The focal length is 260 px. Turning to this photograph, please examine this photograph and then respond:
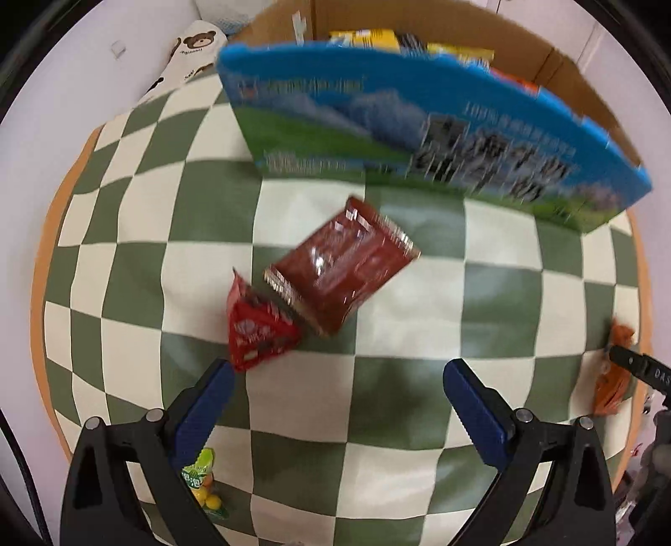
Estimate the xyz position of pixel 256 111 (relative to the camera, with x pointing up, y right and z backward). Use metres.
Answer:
(0.091, -0.043, -0.109)

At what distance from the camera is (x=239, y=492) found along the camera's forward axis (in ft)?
0.520

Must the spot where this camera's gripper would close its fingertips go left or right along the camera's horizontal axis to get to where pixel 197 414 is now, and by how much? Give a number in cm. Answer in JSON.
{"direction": "left", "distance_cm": 4.8}

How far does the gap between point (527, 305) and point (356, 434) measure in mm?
172

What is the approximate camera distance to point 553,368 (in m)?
0.166

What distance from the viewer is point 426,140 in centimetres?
12.1

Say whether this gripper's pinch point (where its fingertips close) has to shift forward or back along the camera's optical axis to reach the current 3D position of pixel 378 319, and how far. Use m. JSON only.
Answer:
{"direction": "forward", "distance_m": 0.045}

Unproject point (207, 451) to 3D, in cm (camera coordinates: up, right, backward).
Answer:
(-13.8, -10.9, -16.2)

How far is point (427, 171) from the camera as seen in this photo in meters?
0.150

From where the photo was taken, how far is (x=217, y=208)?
177 mm

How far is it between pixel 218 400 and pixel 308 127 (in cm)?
14.1

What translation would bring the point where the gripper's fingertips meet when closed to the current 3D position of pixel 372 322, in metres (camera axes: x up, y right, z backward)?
(0.009, 0.024, -0.045)

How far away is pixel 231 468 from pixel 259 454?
3.4 centimetres

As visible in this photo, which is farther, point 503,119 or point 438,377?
point 438,377

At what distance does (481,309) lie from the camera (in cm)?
17.3

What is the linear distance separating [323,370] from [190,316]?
0.354 ft

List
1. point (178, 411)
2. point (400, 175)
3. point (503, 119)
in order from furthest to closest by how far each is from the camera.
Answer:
1. point (400, 175)
2. point (503, 119)
3. point (178, 411)

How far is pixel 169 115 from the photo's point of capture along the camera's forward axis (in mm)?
198

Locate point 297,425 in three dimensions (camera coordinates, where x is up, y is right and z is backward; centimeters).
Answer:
(-10.5, -3.0, -17.1)

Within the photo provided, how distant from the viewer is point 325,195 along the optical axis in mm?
180

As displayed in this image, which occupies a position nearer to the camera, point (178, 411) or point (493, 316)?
point (178, 411)

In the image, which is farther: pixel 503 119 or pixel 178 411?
pixel 503 119

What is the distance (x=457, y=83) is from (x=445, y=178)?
0.081 m

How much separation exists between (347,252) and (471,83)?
126 millimetres

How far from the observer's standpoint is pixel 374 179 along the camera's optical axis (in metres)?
0.169

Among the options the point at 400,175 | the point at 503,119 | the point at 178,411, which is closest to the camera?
the point at 178,411

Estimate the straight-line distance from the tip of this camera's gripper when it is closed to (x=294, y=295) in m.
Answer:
0.056
